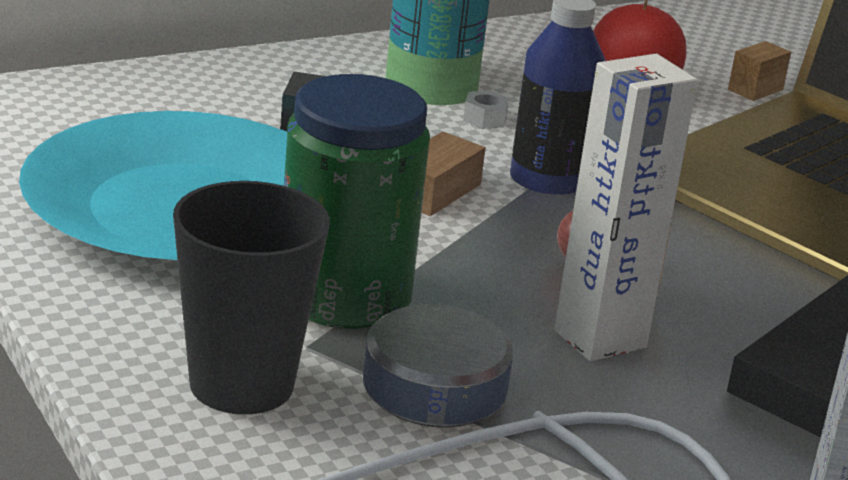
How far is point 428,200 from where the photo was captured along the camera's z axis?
120.8 centimetres

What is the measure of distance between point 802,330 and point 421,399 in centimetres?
25.5

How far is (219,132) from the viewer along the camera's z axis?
4.122 ft

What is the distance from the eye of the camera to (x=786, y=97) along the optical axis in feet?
4.677

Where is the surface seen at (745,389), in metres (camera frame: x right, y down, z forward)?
(0.192, 0.089, 1.038)

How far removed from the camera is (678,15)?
1607mm

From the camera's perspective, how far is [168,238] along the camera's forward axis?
1140 millimetres

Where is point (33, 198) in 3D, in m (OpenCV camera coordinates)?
(-0.254, -0.027, 1.132)

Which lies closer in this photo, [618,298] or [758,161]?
[618,298]

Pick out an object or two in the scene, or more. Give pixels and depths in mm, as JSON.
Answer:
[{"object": "cup", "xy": [247, 290], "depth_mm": 930}, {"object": "block", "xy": [759, 70], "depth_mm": 1435}]

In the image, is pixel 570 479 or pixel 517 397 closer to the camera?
pixel 570 479

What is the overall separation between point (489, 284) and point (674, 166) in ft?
0.559

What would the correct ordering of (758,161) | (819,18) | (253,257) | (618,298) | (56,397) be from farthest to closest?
(819,18) → (758,161) → (618,298) → (56,397) → (253,257)

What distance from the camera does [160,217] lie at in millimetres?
1164

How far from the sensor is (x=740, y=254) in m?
1.204

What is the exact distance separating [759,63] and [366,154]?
1.755 ft

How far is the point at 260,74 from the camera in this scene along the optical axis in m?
1.395

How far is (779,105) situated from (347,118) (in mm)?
523
